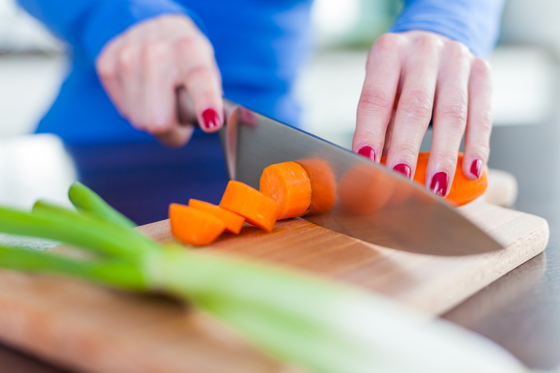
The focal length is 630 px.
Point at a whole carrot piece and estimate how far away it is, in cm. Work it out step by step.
Pixel: (287, 188)
Opposite edges: (273, 164), (302, 214)
Size in the image = √((302 - 273)² + (214 - 164)²) = 58 px
Actual size ≈ 3.8 cm
Depth = focal length · actual size / size in the image = 630 · 3.8 / 58 = 41.3 cm
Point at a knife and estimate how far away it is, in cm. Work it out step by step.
Pixel: (350, 170)
Opposite edges: (177, 105), (500, 248)
Size in the image = √((500 - 177)² + (248 - 105)²) = 353 px
Actual size ≈ 21.2 cm
Depth = focal length · actual size / size in the image = 630 · 21.2 / 353 = 37.8 cm
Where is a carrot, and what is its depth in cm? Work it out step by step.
Pixel: (458, 183)
Opposite edges: (381, 157), (483, 192)
Size in the image = √((483 - 381)² + (192 - 157)²) = 108 px
Actual size ≈ 7.4 cm
Depth = focal length · actual size / size in the image = 630 · 7.4 / 108 = 43.2 cm
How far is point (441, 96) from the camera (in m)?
0.463
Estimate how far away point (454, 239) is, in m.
0.335
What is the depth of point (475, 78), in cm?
47.6
